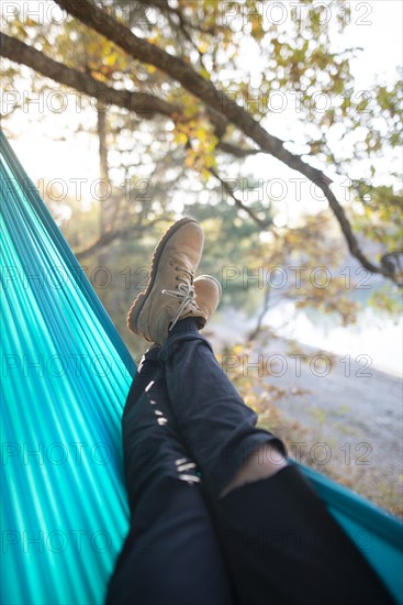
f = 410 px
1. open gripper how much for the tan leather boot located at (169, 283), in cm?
roughly 9.9 centimeters
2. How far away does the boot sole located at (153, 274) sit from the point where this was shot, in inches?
It's roughly 34.1 inches from the lens.
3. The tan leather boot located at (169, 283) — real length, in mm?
Approximately 265 millimeters.
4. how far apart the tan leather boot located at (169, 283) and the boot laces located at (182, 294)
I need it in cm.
Roughly 4.5 centimeters in a straight line.
